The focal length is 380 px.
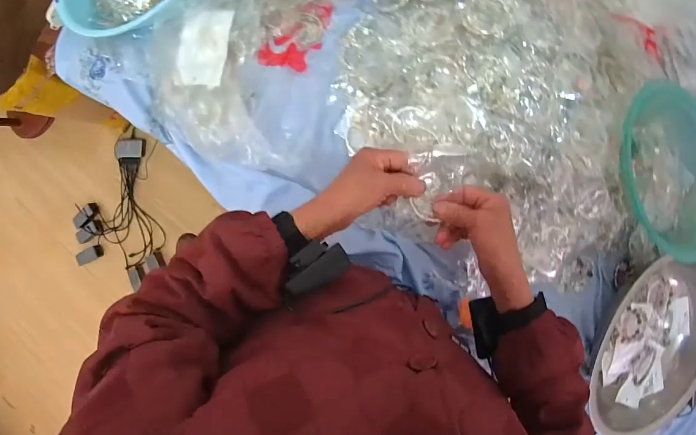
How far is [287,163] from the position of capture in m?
0.509

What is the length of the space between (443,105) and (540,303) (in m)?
0.276

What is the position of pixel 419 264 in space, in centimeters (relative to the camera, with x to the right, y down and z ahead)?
(10.6, 6.7, 54.0)

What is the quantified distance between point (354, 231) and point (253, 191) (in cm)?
15.8

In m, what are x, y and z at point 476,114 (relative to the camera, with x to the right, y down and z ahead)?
(0.173, -0.137, 0.466)

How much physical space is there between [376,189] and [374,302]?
0.373 feet

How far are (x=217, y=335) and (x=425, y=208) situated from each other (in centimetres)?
25.9

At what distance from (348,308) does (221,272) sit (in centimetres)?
12.1

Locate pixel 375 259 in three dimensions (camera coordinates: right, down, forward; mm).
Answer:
(39, 58, 528)

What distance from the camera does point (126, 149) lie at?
130.8 centimetres

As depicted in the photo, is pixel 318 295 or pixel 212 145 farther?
pixel 212 145

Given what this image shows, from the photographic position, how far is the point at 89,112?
1.324 metres

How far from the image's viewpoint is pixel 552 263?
1.703 feet

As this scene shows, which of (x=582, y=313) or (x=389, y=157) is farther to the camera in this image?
(x=582, y=313)

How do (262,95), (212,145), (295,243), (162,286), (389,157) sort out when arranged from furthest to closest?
(262,95) > (212,145) > (389,157) > (295,243) > (162,286)

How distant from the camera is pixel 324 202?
1.230ft

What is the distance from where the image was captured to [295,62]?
0.521 meters

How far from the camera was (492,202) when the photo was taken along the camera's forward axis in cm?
38.4

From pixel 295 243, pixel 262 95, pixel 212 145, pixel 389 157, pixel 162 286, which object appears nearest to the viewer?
pixel 162 286

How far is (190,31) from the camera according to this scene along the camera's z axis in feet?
1.618

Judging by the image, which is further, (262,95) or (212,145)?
(262,95)

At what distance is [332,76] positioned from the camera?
1.735 feet

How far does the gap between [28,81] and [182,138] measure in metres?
0.655
